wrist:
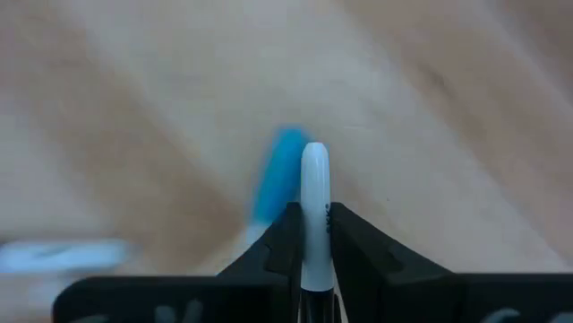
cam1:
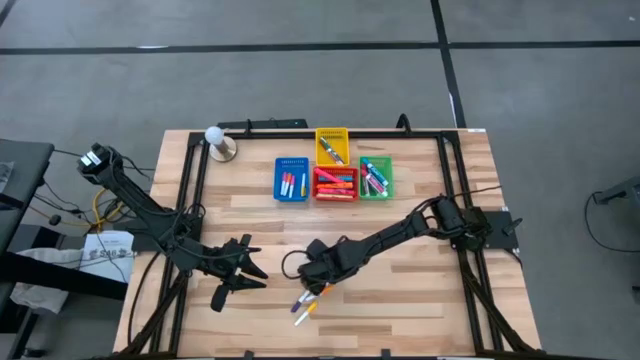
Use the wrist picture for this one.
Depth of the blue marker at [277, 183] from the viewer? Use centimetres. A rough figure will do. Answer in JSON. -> {"value_cm": 11}
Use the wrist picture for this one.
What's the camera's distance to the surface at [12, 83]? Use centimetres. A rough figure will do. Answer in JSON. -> {"value_cm": 12}
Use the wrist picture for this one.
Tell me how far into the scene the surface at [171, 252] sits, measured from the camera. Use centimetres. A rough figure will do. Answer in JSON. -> {"value_cm": 12}
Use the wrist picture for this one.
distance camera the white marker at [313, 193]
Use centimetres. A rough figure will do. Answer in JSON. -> {"value_cm": 10}
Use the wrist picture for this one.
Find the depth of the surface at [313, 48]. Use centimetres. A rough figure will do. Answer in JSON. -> {"value_cm": 12}
